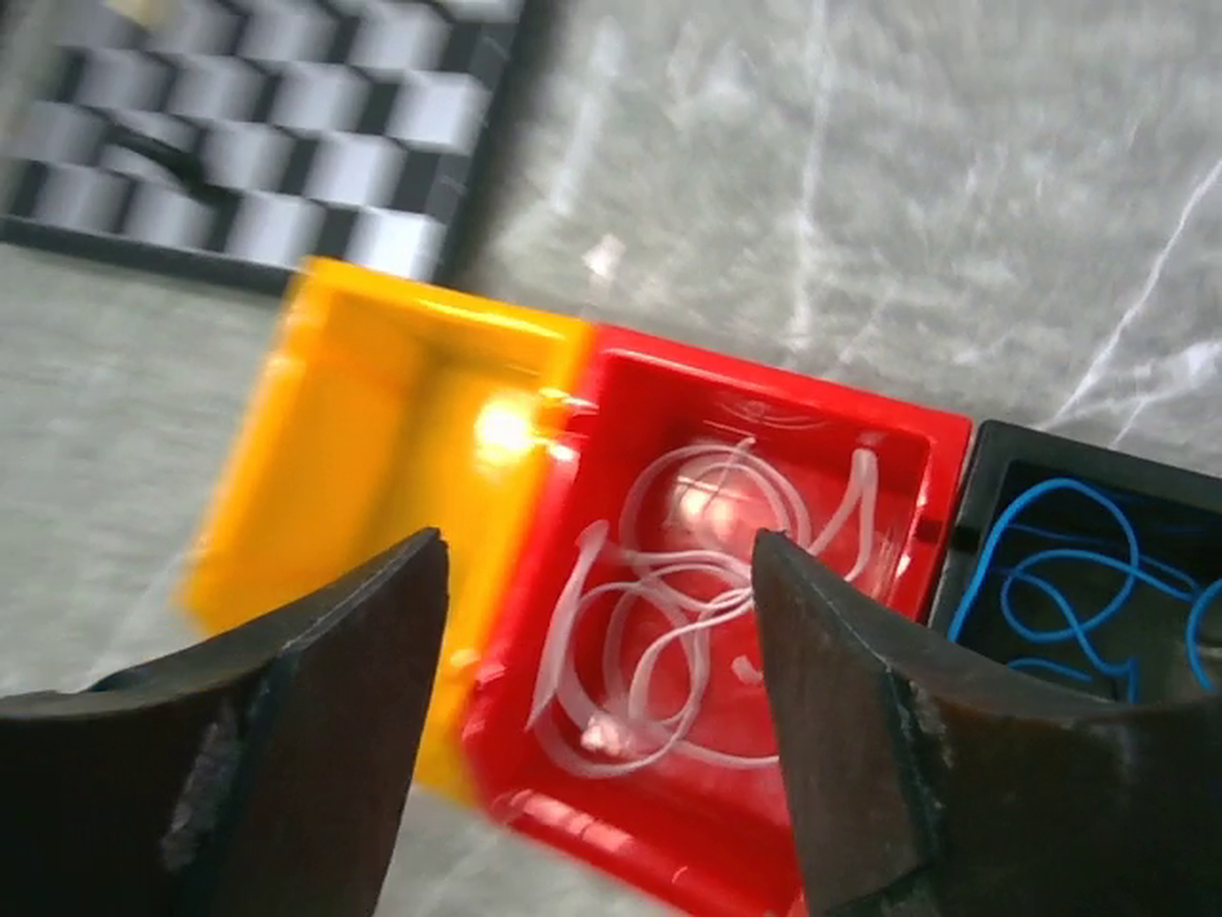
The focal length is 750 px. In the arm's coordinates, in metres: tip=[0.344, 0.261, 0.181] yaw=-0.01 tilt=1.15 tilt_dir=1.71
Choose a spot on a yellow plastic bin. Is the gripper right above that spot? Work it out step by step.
Yellow plastic bin: at (405, 411)
Where the gripper would land: (737, 596)
Gap right in the picture ~ -0.150 m
Gap up in the picture ~ 0.086 m
Picture right, in the arm's axes = (cos(yaw), sin(yaw)) = (cos(-0.01), sin(-0.01)) = (1.000, -0.010)
Picture up, in the arm's axes = (-sin(yaw), cos(yaw)) = (0.010, 1.000)
Move = gap right * picture right + gap up * picture up = -0.150 * (1.000, -0.010) + 0.086 * (0.010, 1.000) = (-0.149, 0.087) m
Goal = tip + move = (0.344, 0.261) + (-0.149, 0.087) = (0.195, 0.348) m
Distance to move = sqrt((-0.149)**2 + 0.087**2) = 0.173 m
Lined up (within 0.02 m)? 0.173 >= 0.02, so no
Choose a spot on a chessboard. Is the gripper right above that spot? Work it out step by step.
Chessboard: at (333, 119)
Where the gripper would land: (737, 596)
Gap right in the picture ~ -0.188 m
Gap up in the picture ~ 0.233 m
Picture right, in the arm's axes = (cos(yaw), sin(yaw)) = (cos(-0.01), sin(-0.01)) = (1.000, -0.010)
Picture up, in the arm's axes = (-sin(yaw), cos(yaw)) = (0.010, 1.000)
Move = gap right * picture right + gap up * picture up = -0.188 * (1.000, -0.010) + 0.233 * (0.010, 1.000) = (-0.186, 0.235) m
Goal = tip + move = (0.344, 0.261) + (-0.186, 0.235) = (0.158, 0.496) m
Distance to move = sqrt((-0.186)**2 + 0.235**2) = 0.300 m
Lined up (within 0.02 m)? 0.300 >= 0.02, so no
